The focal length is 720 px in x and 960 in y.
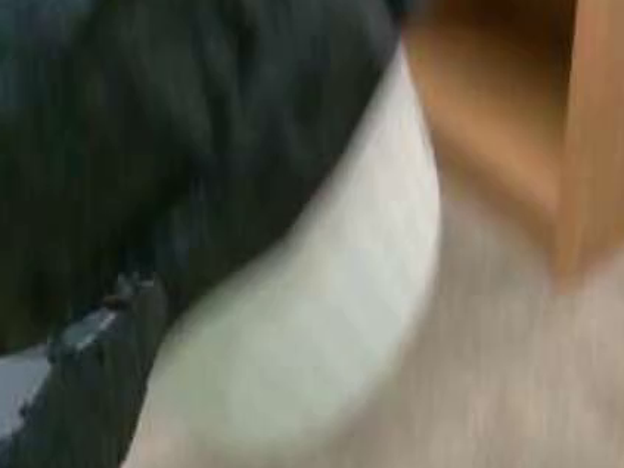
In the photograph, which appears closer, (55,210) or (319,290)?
(55,210)

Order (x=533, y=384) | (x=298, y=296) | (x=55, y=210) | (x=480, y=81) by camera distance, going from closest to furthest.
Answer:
(x=55, y=210), (x=298, y=296), (x=533, y=384), (x=480, y=81)

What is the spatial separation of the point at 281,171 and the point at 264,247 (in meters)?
0.027

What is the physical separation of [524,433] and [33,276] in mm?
432

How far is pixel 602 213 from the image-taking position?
73.6 cm

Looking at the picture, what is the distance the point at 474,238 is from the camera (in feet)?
2.444

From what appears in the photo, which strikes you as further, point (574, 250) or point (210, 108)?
point (574, 250)

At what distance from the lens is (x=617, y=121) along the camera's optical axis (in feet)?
2.325

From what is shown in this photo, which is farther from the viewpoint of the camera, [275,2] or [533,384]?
[533,384]

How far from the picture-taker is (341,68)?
287mm

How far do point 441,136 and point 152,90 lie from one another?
646mm

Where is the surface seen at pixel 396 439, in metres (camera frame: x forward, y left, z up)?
(0.585, -0.071, -0.128)

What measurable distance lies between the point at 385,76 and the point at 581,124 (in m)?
0.432

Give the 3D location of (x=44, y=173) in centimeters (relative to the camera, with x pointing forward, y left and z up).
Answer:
(23.5, 8.1, 1.3)

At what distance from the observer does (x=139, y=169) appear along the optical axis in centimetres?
24.9

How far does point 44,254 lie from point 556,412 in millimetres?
456

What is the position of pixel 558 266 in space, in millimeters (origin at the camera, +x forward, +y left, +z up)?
(698, -249, -24)

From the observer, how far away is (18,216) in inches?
9.46

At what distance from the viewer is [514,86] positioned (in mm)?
870

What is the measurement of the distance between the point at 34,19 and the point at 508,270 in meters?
0.568

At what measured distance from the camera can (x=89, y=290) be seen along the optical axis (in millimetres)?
267

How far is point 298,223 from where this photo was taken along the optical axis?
1.010ft

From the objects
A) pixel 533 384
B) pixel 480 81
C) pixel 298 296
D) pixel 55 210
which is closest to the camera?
pixel 55 210
